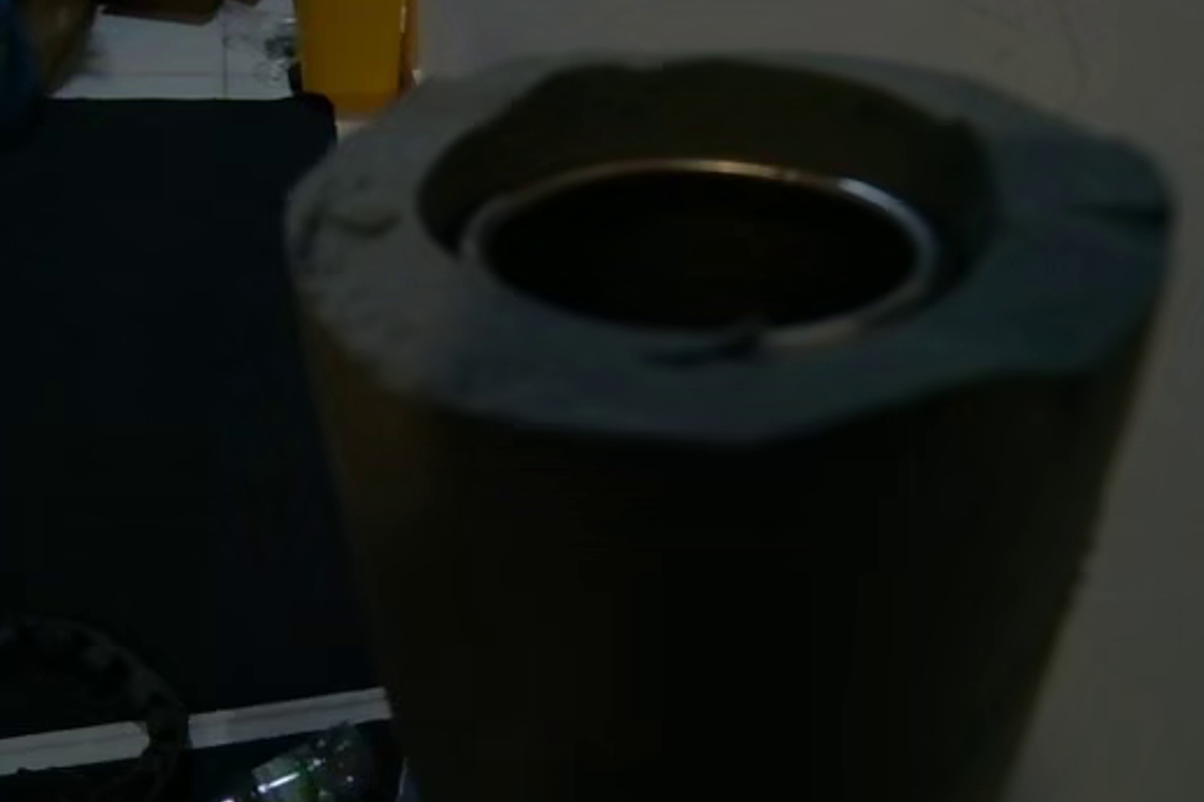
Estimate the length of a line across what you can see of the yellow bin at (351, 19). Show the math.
Physical size ≈ 17.3 cm
Edge pixels: (298, 19), (403, 19)
Size in pixels = 403 - 298 = 105 px
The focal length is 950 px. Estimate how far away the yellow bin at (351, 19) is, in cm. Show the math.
Distance from the camera = focal length × physical size / size in pixels = 950 × 17.3 / 105 = 156.5 cm
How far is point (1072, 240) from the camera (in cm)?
11.9
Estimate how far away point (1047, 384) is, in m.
0.105
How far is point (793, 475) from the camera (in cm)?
9.6
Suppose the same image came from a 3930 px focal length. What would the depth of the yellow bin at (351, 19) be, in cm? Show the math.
Distance from the camera = focal length × physical size / size in pixels = 3930 × 17.3 / 105 = 647.5 cm
